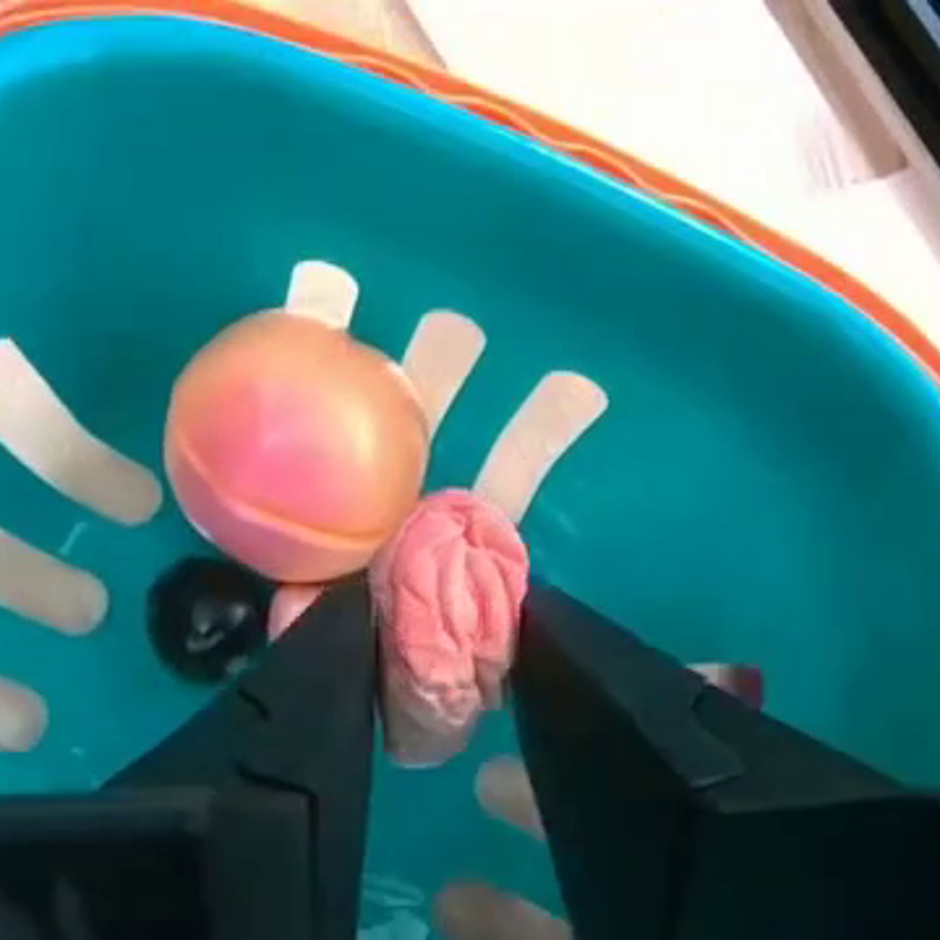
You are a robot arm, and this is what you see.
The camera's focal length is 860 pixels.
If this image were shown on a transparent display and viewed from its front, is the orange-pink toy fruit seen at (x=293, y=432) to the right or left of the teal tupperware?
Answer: right
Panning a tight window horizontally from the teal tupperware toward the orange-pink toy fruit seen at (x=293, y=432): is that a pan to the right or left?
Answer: right
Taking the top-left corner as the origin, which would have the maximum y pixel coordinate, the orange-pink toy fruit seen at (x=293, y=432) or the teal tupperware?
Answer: the orange-pink toy fruit
